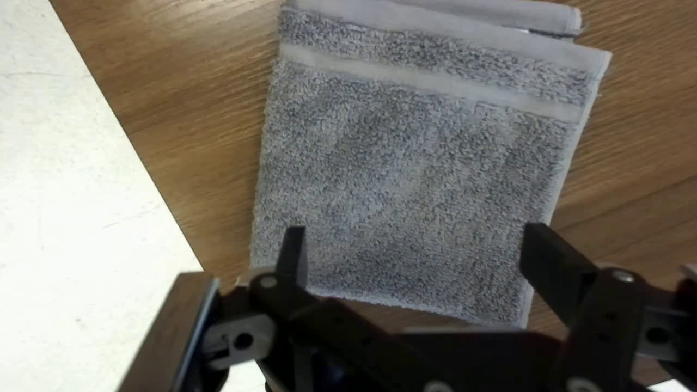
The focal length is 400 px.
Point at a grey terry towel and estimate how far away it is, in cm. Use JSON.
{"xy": [429, 102], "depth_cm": 20.4}
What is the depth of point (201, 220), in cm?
24.8
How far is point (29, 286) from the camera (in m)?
1.055
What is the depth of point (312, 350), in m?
0.091
